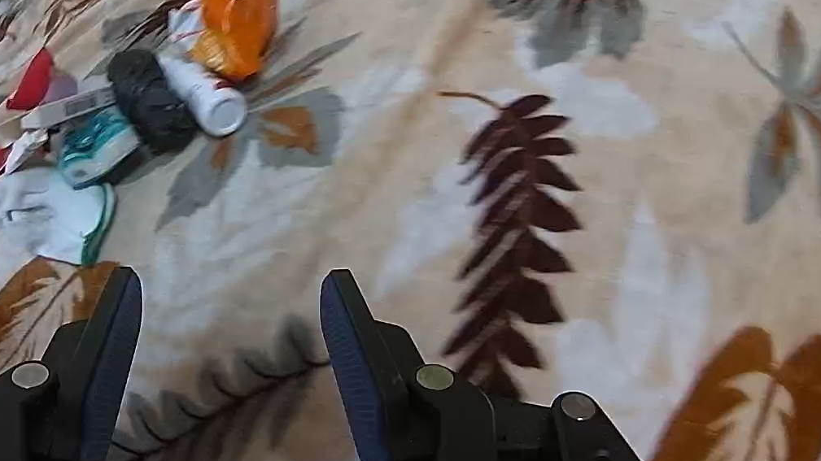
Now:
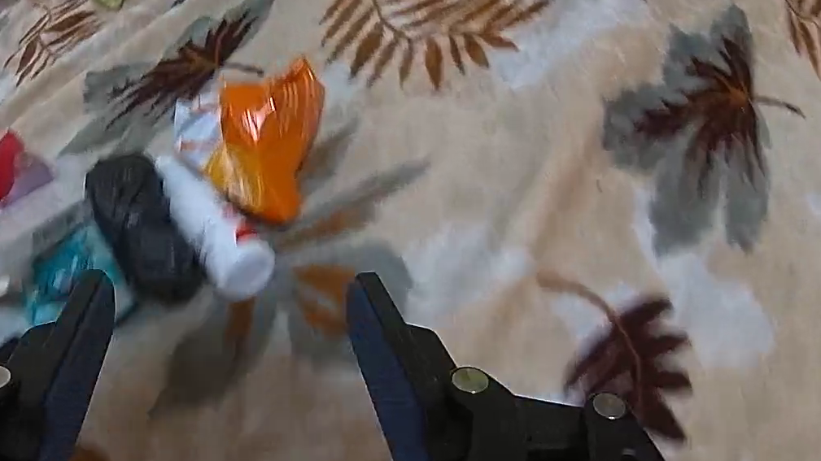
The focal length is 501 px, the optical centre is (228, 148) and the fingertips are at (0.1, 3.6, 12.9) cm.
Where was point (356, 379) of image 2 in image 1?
[306, 170]
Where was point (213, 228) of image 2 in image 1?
[199, 87]
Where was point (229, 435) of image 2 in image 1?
[214, 227]
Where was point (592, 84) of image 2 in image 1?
out of view
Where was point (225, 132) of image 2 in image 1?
[205, 21]
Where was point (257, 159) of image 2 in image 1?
[227, 35]
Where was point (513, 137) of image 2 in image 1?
[420, 10]
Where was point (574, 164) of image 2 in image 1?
[464, 18]
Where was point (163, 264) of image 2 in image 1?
[164, 113]
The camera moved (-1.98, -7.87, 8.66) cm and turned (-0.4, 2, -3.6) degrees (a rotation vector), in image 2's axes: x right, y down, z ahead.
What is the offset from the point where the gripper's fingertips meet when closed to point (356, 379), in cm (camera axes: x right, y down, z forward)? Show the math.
Same point in image 1: (306, 170)
Lens distortion: too large to triangulate
Depth ≈ 17.8 cm
Right of the camera ≈ 5.1 cm
Down from the camera ≈ 9.1 cm
Offset = (right, down, depth) - fingertips = (5.1, 9.1, 17.8) - (0.1, 3.6, 12.9) = (5.0, 5.5, 4.9) cm
Would the fingertips close on that exact spot? no
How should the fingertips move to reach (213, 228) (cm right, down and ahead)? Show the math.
Same point in image 1: (199, 87)
Lens distortion: small
Corrected for the turn = (199, 87) rotated by (0.4, -2, 3.6) degrees = (185, 81)
Parallax in y = 81 - 228 = -147 px
Pixels from centre = 81 - 148 = -67 px
Depth = (focal length · move down - pixels from centre · move ahead) / parallax = (501 · (-7.87) - (-67) · 8.66) / (-147) = (-3942.87 - (-580.22)) / (-147) = -3362.65 / (-147) = 22.9 cm
Right of the camera = (x - centre x) · depth / focal length = (213 - 228) · 22.9 / 501 = -0.7 cm
Down from the camera = (y - centre y) · depth / focal length = (228 - 148) · 22.9 / 501 = 3.7 cm
Offset = (right, down, depth) - fingertips = (-0.7, 3.7, 22.9) - (0.1, 3.6, 12.9) = (-0.8, 0.1, 10.0) cm
Would the fingertips close on that exact spot? no
